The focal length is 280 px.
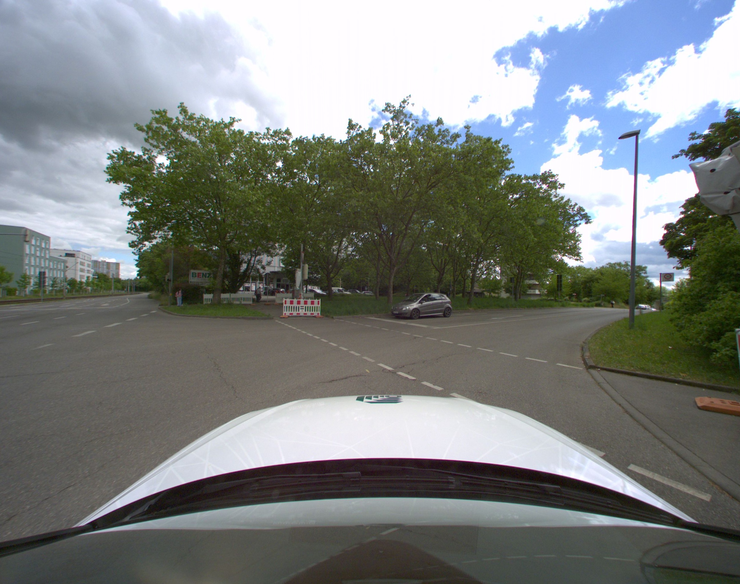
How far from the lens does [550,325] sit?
1343 cm

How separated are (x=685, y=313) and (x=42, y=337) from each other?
17.7 m

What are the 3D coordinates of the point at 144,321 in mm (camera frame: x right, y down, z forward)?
(-11509, 1551, 13786)

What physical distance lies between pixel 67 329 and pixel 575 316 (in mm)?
26732

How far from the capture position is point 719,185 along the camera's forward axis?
9.15ft

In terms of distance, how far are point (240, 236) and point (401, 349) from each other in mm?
16981

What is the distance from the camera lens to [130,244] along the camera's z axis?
20.5m

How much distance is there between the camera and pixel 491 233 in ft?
79.8

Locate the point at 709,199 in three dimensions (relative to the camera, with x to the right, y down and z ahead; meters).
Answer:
(3.44, -0.92, 2.85)

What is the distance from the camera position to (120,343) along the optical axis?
25.9ft

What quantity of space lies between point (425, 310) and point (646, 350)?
1073 centimetres

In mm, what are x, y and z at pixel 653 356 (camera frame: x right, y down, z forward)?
(6047, 1417, 6016)

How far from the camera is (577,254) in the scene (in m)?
31.6

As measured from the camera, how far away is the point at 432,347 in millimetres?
7927

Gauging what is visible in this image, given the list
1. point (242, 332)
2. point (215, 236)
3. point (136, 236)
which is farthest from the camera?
point (215, 236)

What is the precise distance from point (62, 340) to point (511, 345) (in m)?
13.5

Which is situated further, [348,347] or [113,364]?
[348,347]

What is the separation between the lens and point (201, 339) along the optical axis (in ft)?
28.5

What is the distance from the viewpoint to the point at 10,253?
72265 mm

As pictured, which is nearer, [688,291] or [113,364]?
[113,364]

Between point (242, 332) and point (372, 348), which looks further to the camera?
point (242, 332)

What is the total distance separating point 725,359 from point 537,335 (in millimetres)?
5361

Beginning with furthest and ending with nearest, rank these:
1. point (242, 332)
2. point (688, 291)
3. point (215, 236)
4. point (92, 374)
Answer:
point (215, 236) → point (242, 332) → point (688, 291) → point (92, 374)
